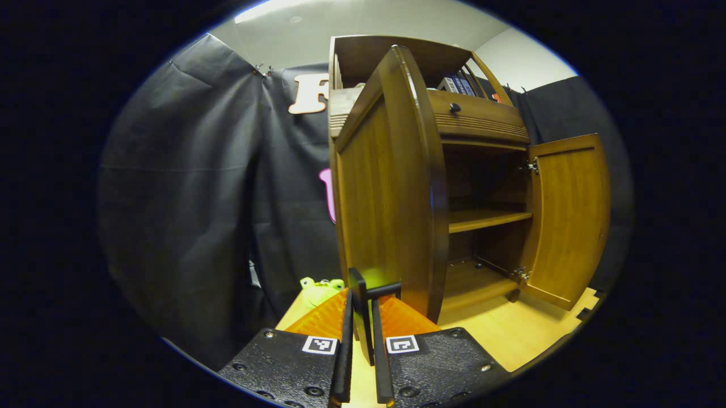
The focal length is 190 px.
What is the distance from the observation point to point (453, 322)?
10.46 inches

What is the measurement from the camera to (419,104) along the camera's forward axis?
8.6cm

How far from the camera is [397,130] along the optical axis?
0.105 metres

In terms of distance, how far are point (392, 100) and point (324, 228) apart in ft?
1.549

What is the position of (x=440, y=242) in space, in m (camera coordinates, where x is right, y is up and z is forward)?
(0.042, -0.022, 0.088)

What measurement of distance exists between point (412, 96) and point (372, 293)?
0.150 metres

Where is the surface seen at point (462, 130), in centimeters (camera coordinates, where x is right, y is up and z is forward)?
(13.1, 11.4, 19.1)

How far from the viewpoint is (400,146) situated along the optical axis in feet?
0.344

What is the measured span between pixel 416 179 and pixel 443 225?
0.105ft

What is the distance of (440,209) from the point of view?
0.087 meters

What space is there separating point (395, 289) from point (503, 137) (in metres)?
0.279

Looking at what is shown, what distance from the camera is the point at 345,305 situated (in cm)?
10.7

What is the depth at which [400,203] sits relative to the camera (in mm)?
113

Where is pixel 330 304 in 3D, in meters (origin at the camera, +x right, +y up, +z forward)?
(-0.021, -0.076, 0.107)

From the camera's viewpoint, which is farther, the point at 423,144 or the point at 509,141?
the point at 509,141

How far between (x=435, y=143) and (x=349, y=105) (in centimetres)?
16.0

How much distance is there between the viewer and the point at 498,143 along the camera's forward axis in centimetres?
20.1

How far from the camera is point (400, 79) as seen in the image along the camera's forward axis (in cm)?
9.2

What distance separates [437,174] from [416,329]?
96 millimetres
